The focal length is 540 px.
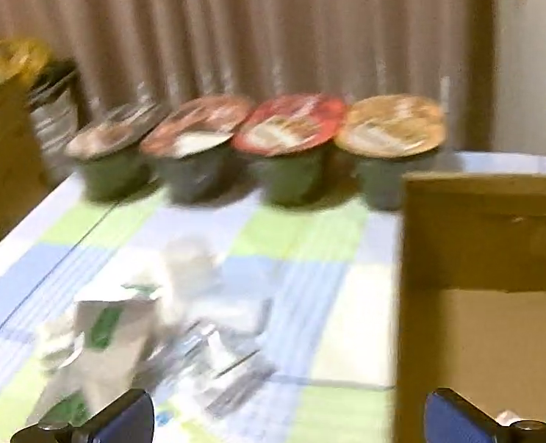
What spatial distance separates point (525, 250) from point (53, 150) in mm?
1478

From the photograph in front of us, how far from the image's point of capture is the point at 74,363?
1.378 feet

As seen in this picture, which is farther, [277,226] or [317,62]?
[317,62]

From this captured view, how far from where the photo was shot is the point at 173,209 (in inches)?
28.79

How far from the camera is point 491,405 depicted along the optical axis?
0.39 m

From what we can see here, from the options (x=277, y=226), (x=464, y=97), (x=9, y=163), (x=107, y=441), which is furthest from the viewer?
(x=464, y=97)

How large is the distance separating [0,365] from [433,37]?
1.38m

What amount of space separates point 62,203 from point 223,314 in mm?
399

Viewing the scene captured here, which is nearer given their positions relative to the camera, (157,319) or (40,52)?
(157,319)

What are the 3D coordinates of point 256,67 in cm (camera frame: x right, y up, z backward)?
(-5.0, 47.5, -164.6)

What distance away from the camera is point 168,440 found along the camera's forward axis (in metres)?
0.38

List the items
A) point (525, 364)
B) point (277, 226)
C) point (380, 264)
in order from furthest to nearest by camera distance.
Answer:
point (277, 226), point (380, 264), point (525, 364)

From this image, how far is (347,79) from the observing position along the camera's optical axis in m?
1.62

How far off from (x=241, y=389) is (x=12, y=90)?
4.264ft

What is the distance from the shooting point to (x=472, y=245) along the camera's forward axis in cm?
48.3

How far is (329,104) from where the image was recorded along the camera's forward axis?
73.7 cm

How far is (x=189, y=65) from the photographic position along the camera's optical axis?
164.0 centimetres

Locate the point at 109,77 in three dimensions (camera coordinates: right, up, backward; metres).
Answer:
(-0.545, 0.487, -1.741)

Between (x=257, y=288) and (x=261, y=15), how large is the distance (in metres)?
1.19

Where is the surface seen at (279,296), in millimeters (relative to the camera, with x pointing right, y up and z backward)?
(7, -75, -548)

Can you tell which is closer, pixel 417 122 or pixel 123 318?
pixel 123 318

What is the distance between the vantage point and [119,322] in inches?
18.15

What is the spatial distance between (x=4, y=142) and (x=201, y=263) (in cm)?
104.3
